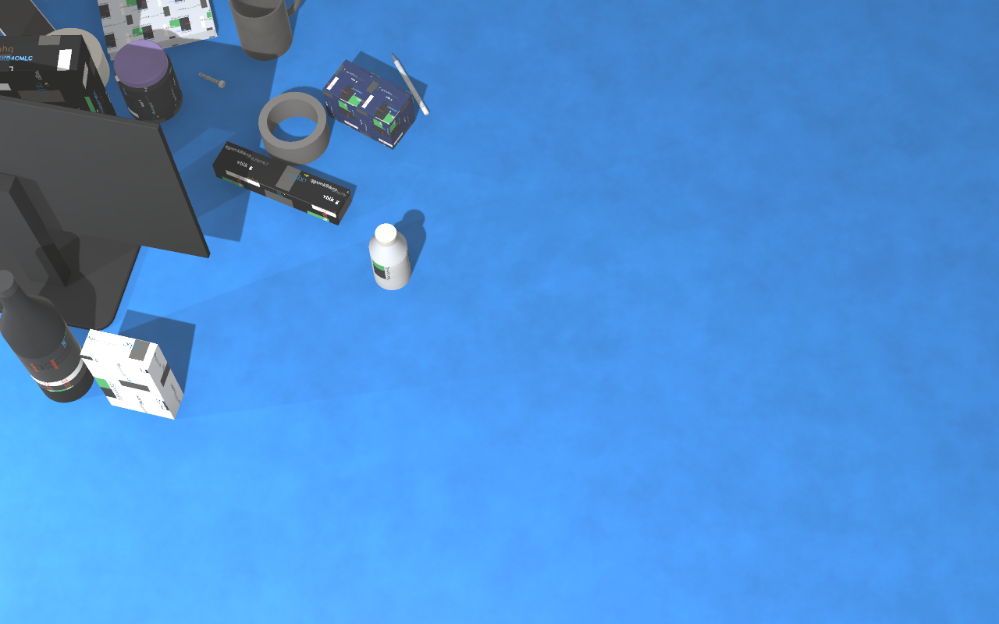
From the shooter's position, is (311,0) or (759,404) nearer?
(759,404)

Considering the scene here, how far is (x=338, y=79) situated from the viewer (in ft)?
7.430

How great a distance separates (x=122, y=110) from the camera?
7.655 ft

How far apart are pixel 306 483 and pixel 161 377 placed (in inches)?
9.54

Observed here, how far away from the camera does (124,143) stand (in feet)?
5.961

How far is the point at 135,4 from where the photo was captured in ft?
7.862

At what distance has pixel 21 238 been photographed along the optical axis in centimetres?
206.7

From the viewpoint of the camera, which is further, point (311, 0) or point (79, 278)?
point (311, 0)

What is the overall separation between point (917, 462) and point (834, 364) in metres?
0.176

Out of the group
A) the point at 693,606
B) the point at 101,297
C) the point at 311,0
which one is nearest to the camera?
the point at 693,606

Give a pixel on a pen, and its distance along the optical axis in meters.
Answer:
(410,86), 2.337 meters

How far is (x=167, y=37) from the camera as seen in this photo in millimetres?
2368

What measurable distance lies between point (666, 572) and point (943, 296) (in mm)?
580

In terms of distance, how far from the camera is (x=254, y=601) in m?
1.995

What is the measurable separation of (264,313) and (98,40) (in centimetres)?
56.4

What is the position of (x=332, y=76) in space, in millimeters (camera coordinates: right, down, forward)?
(-260, -366, 2356)

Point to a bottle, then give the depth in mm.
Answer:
[43, 342], 1959 mm

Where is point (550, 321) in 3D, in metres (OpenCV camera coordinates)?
(0.073, 0.014, 2.167)

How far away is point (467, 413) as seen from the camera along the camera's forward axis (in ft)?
6.913
